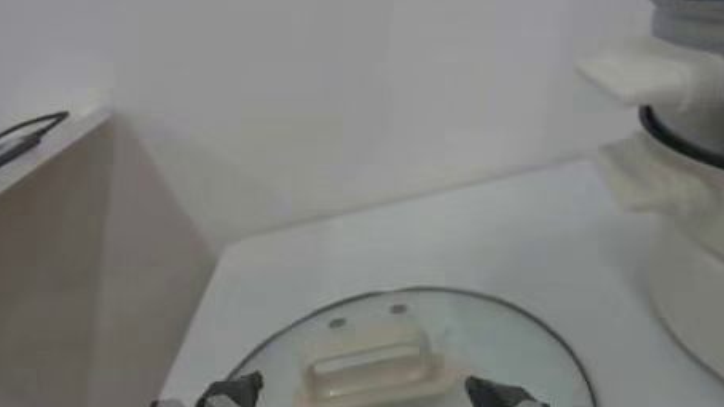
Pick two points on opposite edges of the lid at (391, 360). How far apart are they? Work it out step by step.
Real size ≈ 27.2 cm
Opposite edges: (246, 358), (579, 363)
Size in pixels = √((579 - 246)² + (363 - 358)²) = 333 px
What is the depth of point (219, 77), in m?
0.597
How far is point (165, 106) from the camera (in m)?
0.617
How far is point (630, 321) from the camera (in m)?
0.388
